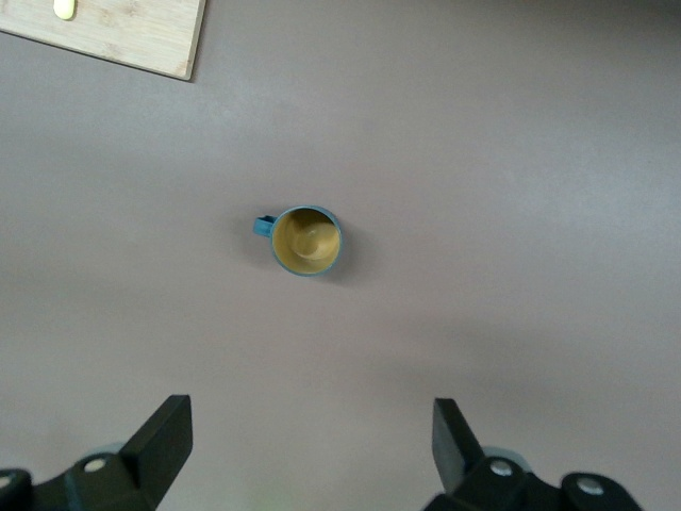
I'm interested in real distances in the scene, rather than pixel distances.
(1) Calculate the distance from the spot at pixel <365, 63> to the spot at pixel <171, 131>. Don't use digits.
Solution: Eleven inches
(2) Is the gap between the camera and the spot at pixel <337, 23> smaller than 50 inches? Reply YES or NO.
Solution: YES
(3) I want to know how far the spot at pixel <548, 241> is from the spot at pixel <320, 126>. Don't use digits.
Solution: Fourteen inches
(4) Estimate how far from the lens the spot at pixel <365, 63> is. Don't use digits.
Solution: Twenty-one inches
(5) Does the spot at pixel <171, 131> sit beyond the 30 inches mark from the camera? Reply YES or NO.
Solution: NO
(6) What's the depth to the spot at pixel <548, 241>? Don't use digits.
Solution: Twenty-two inches
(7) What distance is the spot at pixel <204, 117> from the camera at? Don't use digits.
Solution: Twenty-two inches
